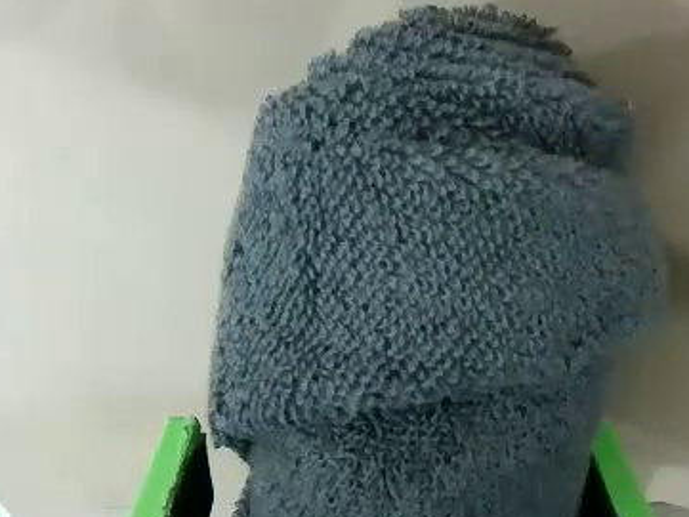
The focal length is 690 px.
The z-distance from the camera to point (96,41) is 22.4 centimeters.
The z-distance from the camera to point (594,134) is 10.0 centimeters.
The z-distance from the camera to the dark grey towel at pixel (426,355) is 9.0 centimeters.
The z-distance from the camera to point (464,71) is 9.6 centimeters.
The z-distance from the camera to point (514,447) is 9.6 centimeters.
